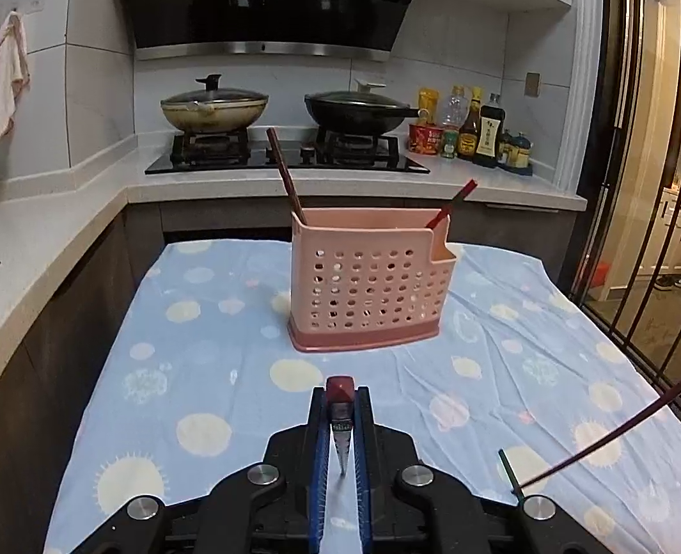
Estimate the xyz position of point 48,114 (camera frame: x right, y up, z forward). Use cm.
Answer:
(-66.5, 38.2, 66.0)

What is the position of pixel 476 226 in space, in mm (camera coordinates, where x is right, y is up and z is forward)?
(378, 143, 1052)

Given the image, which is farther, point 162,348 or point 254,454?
point 162,348

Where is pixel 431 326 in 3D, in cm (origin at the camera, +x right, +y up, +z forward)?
(11.4, -6.1, 47.8)

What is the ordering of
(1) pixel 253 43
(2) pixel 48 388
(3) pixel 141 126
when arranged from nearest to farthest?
(2) pixel 48 388, (1) pixel 253 43, (3) pixel 141 126

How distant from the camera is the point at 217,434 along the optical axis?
31.4cm

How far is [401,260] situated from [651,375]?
105.0 centimetres

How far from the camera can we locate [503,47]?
1.36m

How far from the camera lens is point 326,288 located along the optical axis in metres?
0.40

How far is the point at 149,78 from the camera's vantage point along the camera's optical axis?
3.792ft

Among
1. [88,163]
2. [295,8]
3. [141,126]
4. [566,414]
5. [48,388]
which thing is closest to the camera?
[566,414]

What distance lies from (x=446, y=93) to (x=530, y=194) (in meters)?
0.65

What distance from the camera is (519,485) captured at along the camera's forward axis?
11.13 inches

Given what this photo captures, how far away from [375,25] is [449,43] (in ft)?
1.22

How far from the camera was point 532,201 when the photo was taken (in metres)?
1.04

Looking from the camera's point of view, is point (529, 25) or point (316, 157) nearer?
point (316, 157)

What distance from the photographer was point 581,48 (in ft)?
3.13

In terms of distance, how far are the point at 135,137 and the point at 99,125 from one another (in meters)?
0.34

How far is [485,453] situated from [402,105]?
101.4 centimetres

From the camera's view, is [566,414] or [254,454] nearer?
[254,454]

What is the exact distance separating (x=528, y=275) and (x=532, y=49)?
1.10 metres

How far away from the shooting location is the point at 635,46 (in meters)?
0.78

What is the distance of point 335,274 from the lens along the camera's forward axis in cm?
39.6
